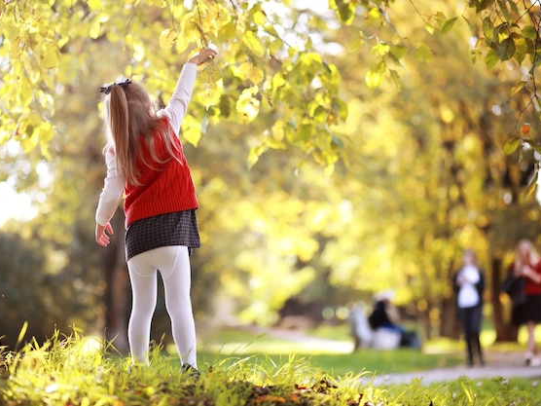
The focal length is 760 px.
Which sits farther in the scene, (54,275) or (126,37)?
(54,275)

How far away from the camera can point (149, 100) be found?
4606 millimetres

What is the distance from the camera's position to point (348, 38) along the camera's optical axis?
14.6 metres

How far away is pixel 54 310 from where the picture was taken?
17083mm

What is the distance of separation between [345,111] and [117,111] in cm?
185

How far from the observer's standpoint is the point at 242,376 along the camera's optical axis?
4.52 metres

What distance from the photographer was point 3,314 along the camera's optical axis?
610 inches

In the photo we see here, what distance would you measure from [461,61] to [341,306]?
27707 millimetres

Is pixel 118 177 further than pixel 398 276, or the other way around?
pixel 398 276

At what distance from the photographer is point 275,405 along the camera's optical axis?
154 inches

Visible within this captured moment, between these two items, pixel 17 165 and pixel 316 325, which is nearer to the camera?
pixel 17 165

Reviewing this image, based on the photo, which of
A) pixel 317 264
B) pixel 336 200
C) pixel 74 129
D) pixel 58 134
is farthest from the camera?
pixel 317 264

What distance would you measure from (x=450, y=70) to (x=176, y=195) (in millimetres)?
11541

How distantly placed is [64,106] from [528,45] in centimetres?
1110

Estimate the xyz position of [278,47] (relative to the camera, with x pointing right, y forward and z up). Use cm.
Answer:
(6, 548, 112)

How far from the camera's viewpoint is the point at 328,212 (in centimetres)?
1696

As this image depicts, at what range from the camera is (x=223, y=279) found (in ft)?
84.4

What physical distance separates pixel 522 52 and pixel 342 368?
7.37m

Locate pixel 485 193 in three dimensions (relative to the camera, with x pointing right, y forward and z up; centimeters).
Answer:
(492, 1748, 22)

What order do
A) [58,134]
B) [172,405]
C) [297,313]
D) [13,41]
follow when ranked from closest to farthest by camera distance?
[172,405] < [13,41] < [58,134] < [297,313]

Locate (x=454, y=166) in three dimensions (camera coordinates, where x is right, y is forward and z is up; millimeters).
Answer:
(4464, 18446, 872)

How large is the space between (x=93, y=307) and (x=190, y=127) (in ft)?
45.4

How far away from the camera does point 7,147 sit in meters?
13.2
